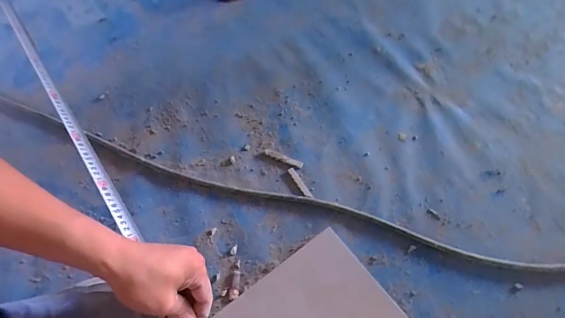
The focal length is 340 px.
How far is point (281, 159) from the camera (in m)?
0.549
